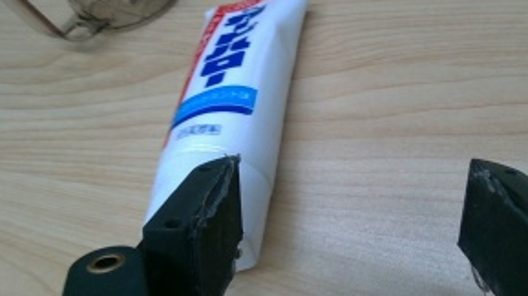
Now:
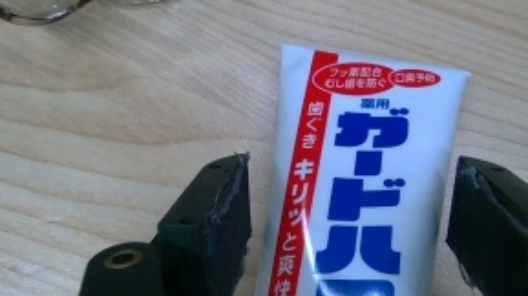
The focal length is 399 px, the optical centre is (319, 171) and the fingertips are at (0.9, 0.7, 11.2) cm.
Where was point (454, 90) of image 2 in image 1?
out of view
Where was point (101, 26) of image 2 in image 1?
[114, 43]
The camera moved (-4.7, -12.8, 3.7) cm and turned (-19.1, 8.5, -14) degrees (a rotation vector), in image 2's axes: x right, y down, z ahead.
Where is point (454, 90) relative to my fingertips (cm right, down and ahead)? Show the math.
Match in image 1: out of view, so can't triangulate
Depth ≈ 12.1 cm
Right of the camera = (x − centre x) × depth / focal length = (454 − 319) × 12.1 / 399 = 4.1 cm
Down from the camera = (y − centre y) × depth / focal length = (90 − 171) × 12.1 / 399 = -2.5 cm
From the fingertips = (right, down, depth) − fingertips = (4.1, -2.5, 12.1) − (0.9, 0.7, 11.2) = (3.2, -3.2, 0.9) cm
Between the fingers? no
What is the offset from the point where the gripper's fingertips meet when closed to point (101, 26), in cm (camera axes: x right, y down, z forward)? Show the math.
Match in image 1: (114, 43)
Lens distortion: small
With the camera's turn undone = (114, 43) rotated by (19.1, -8.5, 14) degrees = (43, -229)
Shift in y = -229 − 26 = -255 px
Pixels from centre = -229 − 171 = -400 px
Depth = (focal length × move down − pixels from centre × move ahead) / shift = (399 × (-12.8) − (-400) × 3.7) / (-255) = (-5107.2 − (-1480)) / (-255) = -3627.2 / (-255) = 14.2 cm
Right of the camera = (x − centre x) × depth / focal length = (101 − 319) × 14.2 / 399 = -7.8 cm
Down from the camera = (y − centre y) × depth / focal length = (26 − 171) × 14.2 / 399 = -5.2 cm
From the fingertips = (right, down, depth) − fingertips = (-7.8, -5.2, 14.2) − (0.9, 0.7, 11.2) = (-8.7, -5.9, 3.0) cm
Between the fingers? no
